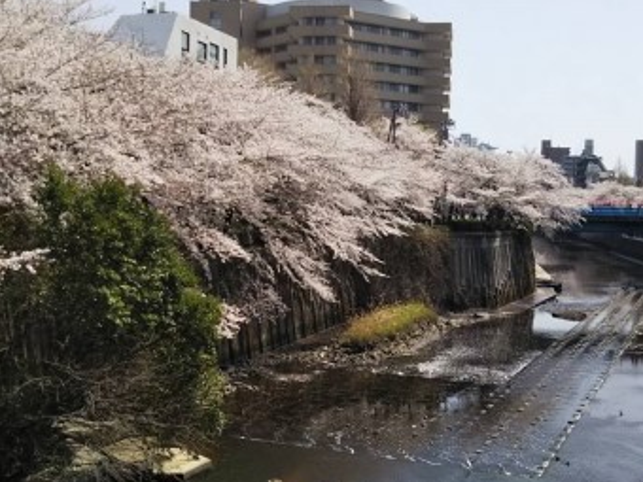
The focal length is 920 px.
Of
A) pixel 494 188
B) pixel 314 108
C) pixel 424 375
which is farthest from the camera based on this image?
pixel 494 188

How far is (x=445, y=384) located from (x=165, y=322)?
45.6 ft

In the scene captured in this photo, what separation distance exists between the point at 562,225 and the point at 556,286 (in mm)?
10670

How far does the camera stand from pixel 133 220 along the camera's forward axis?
573 inches

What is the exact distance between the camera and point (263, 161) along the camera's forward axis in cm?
2800

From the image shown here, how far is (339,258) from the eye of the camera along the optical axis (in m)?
34.9

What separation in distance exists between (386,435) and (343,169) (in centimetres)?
1388

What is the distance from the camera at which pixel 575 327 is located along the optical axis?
1633 inches

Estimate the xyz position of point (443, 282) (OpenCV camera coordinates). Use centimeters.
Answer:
(588, 201, 4450)

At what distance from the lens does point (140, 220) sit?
14.8 m

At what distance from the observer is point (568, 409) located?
24.3 m

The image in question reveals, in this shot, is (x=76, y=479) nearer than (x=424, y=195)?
Yes

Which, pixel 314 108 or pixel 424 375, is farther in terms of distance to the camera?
pixel 314 108

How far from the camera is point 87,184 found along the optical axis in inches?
644

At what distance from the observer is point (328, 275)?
35.2 m

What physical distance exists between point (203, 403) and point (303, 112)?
2053 cm

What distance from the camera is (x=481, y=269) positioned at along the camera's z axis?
48.7 meters

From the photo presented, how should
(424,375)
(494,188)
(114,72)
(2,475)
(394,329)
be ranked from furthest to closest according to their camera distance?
1. (494,188)
2. (394,329)
3. (424,375)
4. (114,72)
5. (2,475)

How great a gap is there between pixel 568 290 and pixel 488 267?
45.0ft

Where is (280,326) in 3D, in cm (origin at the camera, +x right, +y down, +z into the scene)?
(-140, 293, 3152)

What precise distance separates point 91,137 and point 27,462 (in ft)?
22.3

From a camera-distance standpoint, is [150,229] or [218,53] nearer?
[150,229]

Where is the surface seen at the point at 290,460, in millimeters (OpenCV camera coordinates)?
(-626, 4384, 18306)
